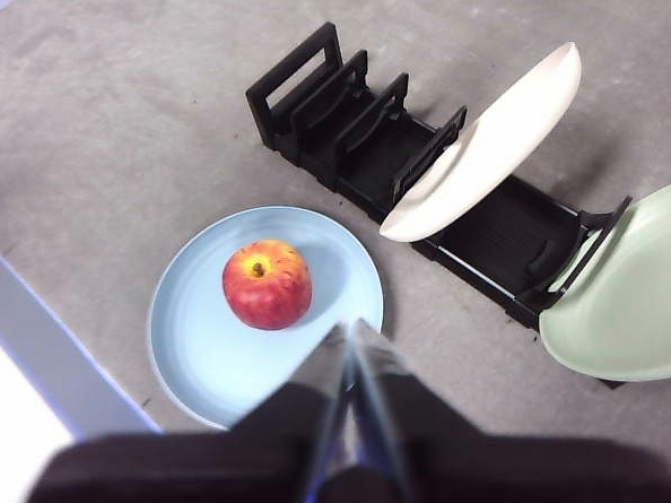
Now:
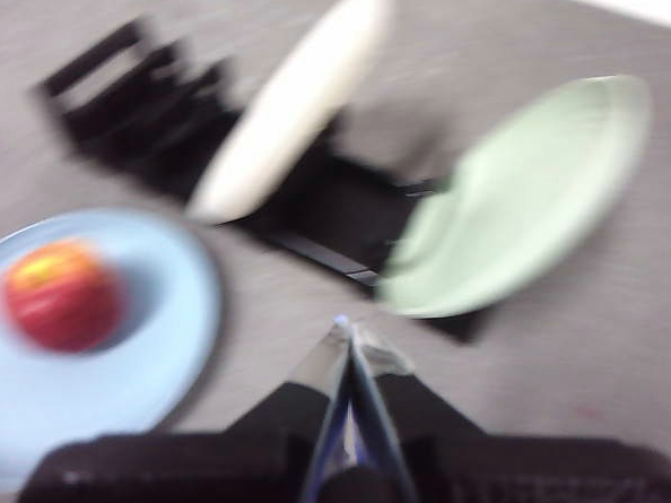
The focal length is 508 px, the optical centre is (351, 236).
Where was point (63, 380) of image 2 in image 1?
[259, 349]
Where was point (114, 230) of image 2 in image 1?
[301, 223]
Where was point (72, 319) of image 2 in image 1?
[279, 311]
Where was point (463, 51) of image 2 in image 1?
[648, 61]
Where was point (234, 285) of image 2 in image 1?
[397, 287]
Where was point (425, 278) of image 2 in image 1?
[581, 317]
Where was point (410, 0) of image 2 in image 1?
out of view
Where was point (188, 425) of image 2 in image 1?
hidden
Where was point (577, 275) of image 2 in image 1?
out of view
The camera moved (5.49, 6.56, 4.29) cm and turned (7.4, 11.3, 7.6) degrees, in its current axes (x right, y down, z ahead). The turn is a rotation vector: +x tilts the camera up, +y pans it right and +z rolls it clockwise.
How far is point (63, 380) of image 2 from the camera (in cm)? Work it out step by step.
Match in image 1: (259, 349)
Lens distortion: small
Without the rotation = (259, 349) rotated by (-7.4, -11.3, -7.6) degrees = (167, 448)
Disparity in x = 167 - 63 = 104 px
Pixels from centre = 167 - 351 = -184 px
Depth = (focal length * move right - pixels from centre * move ahead) / disparity = (508 * 5.49 - (-184) * 4.29) / 104 = (2788.92 - (-789.36)) / 104 = 3578.28 / 104 = 34.4 cm
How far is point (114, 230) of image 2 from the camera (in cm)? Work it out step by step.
Match in image 1: (301, 223)
Lens distortion: small
Without the rotation = (301, 223) rotated by (-7.4, -11.3, -7.6) degrees = (199, 304)
Disparity in x = 199 - 114 = 85 px
Pixels from centre = 199 - 351 = -152 px
Depth = (focal length * move right - pixels from centre * move ahead) / disparity = (508 * 5.49 - (-152) * 4.29) / 85 = (2788.92 - (-652.08)) / 85 = 3441 / 85 = 40.5 cm
